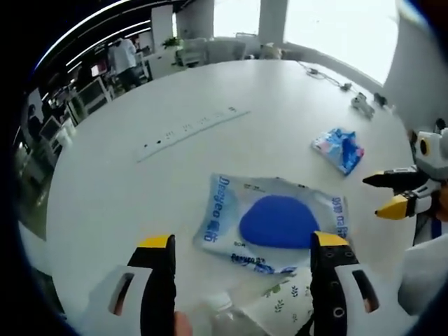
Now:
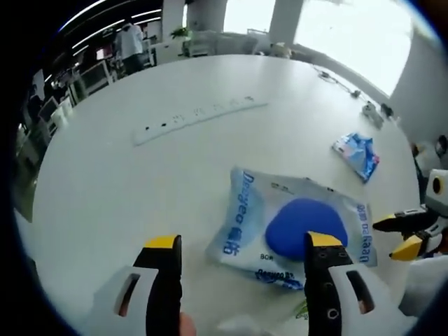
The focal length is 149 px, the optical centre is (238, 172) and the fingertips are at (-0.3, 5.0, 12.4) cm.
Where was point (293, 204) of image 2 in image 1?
[264, 200]
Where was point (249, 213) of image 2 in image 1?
[225, 209]
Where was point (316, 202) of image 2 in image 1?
[286, 198]
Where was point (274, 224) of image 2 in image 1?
[247, 217]
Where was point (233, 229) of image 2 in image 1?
[212, 222]
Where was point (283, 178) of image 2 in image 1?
[255, 179]
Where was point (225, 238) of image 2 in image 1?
[205, 229]
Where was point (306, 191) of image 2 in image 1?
[277, 189]
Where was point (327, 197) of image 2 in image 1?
[298, 193]
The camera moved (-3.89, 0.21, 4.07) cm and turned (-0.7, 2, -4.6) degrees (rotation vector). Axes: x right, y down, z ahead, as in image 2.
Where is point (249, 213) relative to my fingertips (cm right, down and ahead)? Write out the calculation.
Same point in image 1: (225, 209)
Lens distortion: small
With the camera's turn undone = (225, 209) rotated by (0.7, -2, 4.6) degrees = (217, 206)
Disparity in x = 217 - 249 = -32 px
Pixels from centre = 217 - 238 = -21 px
Depth = (focal length * move right - pixels from centre * move ahead) / disparity = (149 * (-3.89) - (-21) * 4.07) / (-32) = (-579.61 - (-85.47)) / (-32) = -494.14 / (-32) = 15.4 cm
Right of the camera: about 1.2 cm
Down from the camera: about 4.4 cm
From the fingertips = (right, down, depth) - fingertips = (1.2, 4.4, 15.4) - (-0.3, 5.0, 12.4) = (1.5, -0.6, 3.0) cm
Between the fingers? no
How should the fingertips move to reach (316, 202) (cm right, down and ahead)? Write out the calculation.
Same point in image 1: (286, 198)
Lens distortion: too large to triangulate
Depth by eye: about 16.6 cm
Right of the camera: about 9.8 cm
Down from the camera: about 3.7 cm
From the fingertips = (right, down, depth) - fingertips = (9.8, 3.7, 16.6) - (-0.3, 5.0, 12.4) = (10.1, -1.3, 4.2) cm
Between the fingers? no
